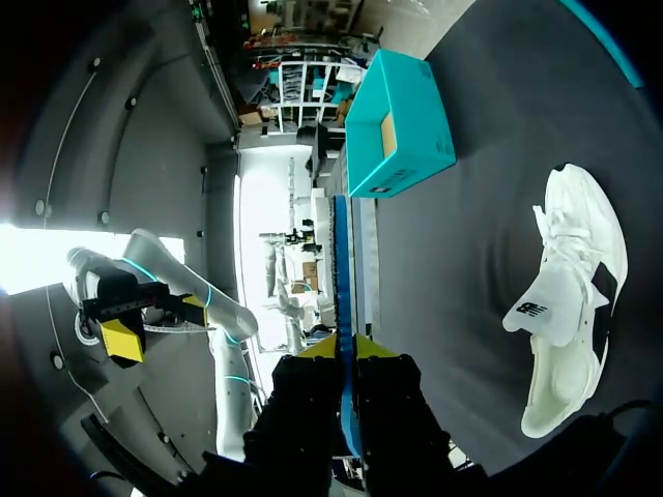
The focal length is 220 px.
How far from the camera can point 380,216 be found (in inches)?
31.76

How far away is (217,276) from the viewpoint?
4.288m

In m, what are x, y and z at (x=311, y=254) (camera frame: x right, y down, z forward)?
(-0.766, -0.016, 4.546)

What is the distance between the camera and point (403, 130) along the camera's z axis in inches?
13.33

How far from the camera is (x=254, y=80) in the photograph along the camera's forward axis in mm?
2223

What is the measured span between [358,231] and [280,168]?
3920 millimetres

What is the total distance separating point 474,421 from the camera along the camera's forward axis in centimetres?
29.6

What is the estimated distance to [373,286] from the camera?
938 millimetres

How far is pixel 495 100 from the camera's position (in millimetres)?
230

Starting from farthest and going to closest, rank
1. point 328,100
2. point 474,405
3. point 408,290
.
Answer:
1. point 328,100
2. point 408,290
3. point 474,405

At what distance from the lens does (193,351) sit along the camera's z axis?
3048 mm

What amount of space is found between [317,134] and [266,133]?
1892 millimetres

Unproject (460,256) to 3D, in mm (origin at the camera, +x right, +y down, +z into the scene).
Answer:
(226, 3, 397)

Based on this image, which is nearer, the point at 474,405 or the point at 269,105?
the point at 474,405

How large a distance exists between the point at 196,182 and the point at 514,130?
202.09 inches

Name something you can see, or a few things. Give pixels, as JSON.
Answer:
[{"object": "insole", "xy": [343, 301]}, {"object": "shoe", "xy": [569, 301]}]

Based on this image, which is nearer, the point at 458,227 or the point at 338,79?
the point at 458,227

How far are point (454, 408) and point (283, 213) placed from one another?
4.580 metres
